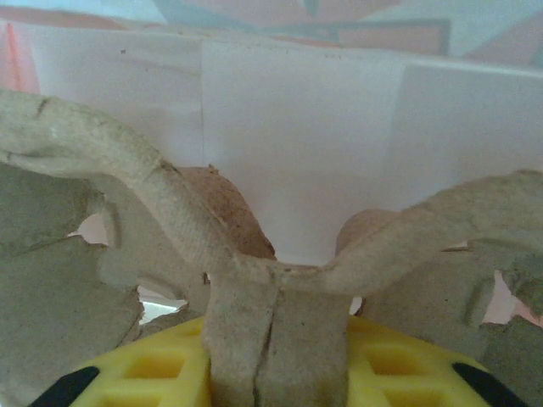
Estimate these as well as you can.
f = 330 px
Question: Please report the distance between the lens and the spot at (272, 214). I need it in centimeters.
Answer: 14.2

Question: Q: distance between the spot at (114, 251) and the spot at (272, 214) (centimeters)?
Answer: 6.3

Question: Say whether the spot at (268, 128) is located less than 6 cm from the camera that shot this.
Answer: No

